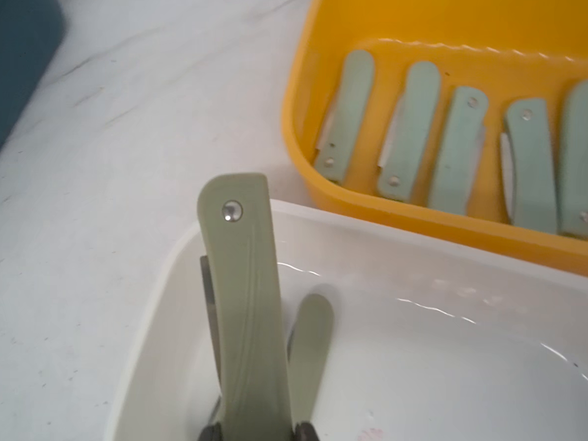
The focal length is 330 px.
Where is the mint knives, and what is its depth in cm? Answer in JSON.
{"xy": [459, 147], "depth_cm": 20.9}
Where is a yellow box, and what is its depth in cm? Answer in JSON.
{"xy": [309, 88], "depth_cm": 19.8}
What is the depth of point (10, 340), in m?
0.243
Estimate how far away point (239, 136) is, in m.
0.252
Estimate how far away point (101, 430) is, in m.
0.216
